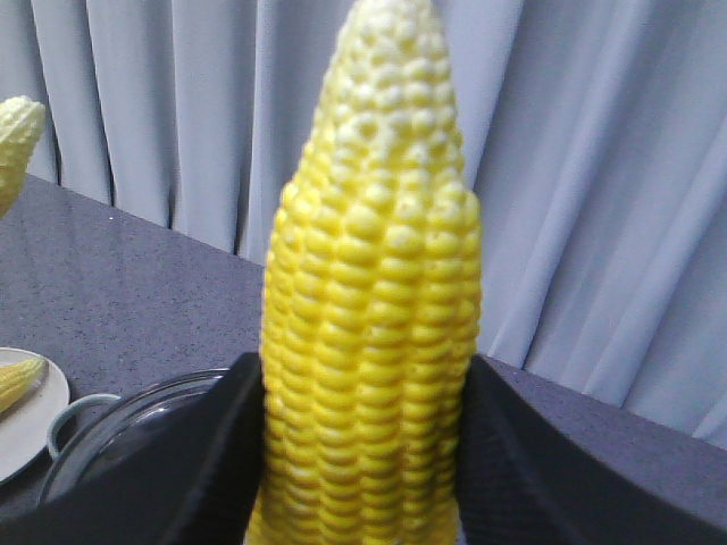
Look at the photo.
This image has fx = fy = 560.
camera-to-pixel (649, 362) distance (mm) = 689
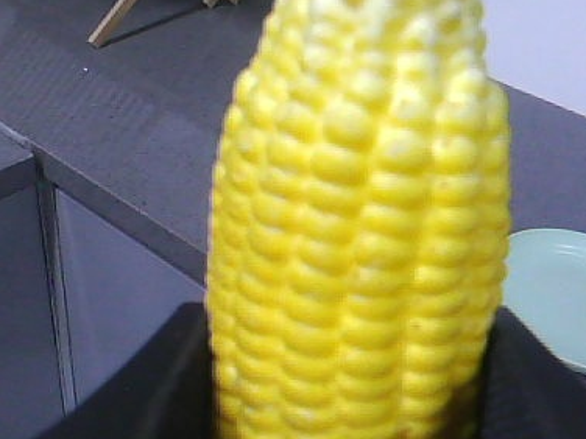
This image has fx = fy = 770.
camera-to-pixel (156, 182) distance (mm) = 901
